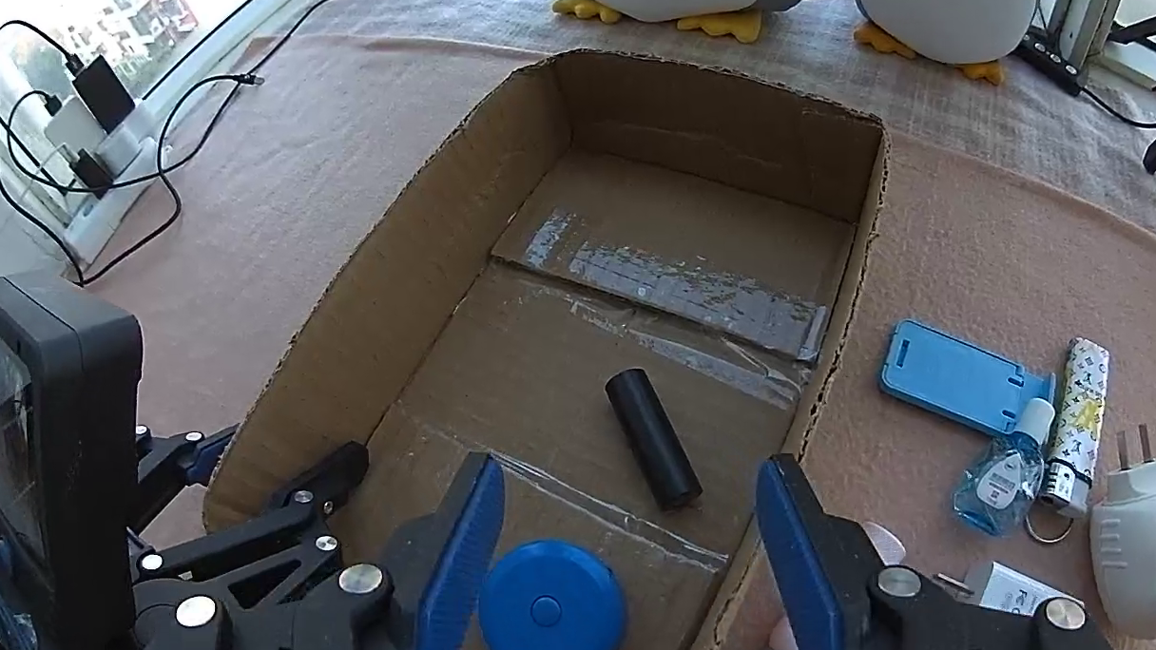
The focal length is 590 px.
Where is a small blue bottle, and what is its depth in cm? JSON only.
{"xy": [1002, 483], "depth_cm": 17.5}
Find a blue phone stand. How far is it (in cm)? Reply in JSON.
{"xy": [959, 369], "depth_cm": 21.3}
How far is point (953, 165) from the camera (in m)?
0.273
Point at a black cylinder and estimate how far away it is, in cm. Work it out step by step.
Position in the image: (652, 440)
Opposite edges: (619, 373), (685, 507)
Span in the image = √((685 − 619)² + (507 − 373)²) = 149 px
True span ≈ 5.5 cm
Distance = focal length × true span ÷ span in the image = 590 × 5.5 ÷ 149 = 21.8 cm
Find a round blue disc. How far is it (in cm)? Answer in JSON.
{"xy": [552, 611], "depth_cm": 17.1}
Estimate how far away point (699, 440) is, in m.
0.214
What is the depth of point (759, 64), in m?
0.334
